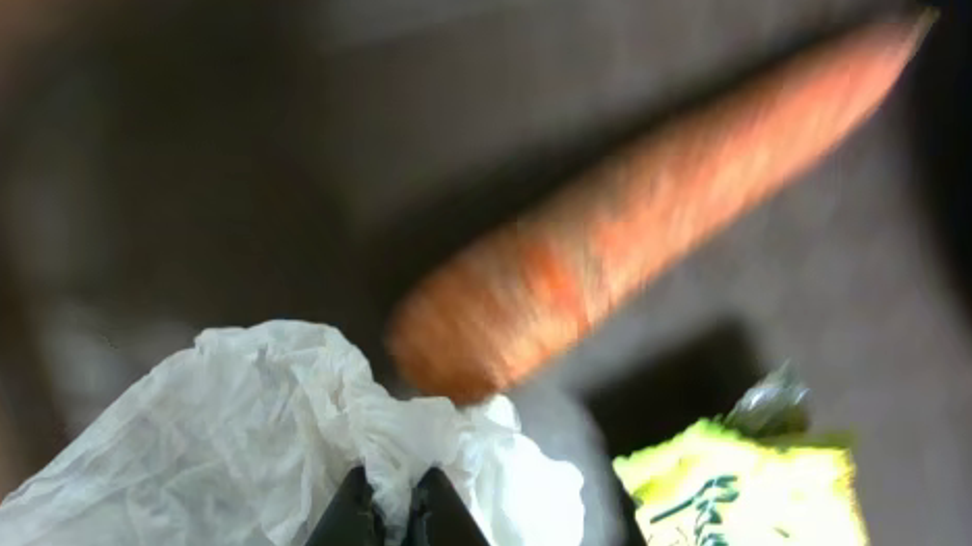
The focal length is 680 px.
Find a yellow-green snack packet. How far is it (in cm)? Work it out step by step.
Location: (750, 524)
Edge pixels: (642, 529), (862, 529)
Span in the image = 862 - 642 = 220 px
Physical span ≈ 4.9 cm
Distance = focal length · physical span / span in the image = 680 · 4.9 / 220 = 15.1 cm
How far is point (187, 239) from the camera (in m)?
0.146
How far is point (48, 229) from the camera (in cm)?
14.4
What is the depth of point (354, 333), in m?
0.150
